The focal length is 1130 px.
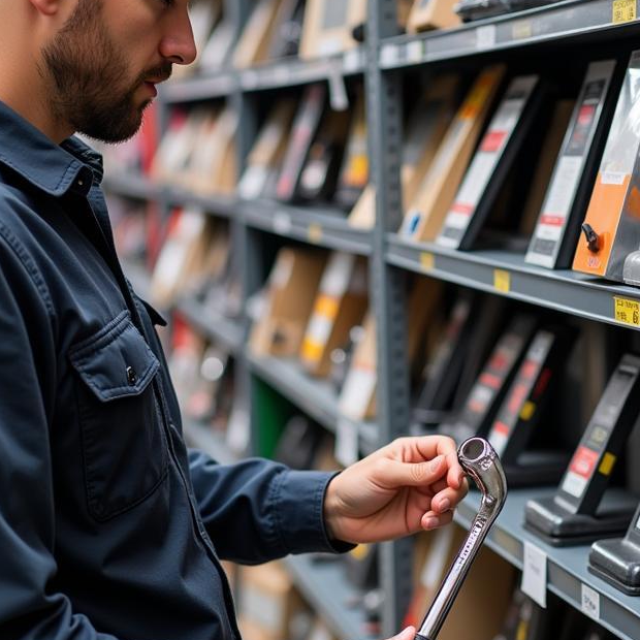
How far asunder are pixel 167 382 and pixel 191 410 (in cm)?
332

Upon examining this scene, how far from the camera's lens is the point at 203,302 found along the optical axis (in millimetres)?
4604

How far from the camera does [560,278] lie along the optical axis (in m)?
1.64

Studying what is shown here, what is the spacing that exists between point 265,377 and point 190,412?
109 cm

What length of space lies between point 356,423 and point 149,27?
1466mm

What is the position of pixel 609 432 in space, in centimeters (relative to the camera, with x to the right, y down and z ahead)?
(46, 18, 180)

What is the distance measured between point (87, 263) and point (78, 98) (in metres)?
0.19

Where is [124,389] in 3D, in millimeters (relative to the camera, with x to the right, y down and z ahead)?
(-219, 78, 1267)

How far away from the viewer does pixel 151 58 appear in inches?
54.7

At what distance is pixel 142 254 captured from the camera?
6302 mm

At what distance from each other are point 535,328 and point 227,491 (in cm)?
76

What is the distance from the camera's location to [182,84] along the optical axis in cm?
456

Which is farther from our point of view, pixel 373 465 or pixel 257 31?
pixel 257 31

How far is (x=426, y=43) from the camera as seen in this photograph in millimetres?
2103

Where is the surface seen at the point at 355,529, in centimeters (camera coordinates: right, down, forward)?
(5, 32, 174)

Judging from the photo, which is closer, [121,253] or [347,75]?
[347,75]

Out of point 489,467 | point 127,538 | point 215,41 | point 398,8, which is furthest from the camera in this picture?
point 215,41

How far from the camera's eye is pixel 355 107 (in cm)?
330

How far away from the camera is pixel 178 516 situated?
1.38 metres

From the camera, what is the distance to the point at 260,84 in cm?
345

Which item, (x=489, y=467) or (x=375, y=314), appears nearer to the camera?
(x=489, y=467)

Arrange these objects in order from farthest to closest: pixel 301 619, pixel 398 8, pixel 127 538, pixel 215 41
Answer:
1. pixel 215 41
2. pixel 301 619
3. pixel 398 8
4. pixel 127 538

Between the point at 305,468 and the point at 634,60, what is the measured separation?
2170 mm
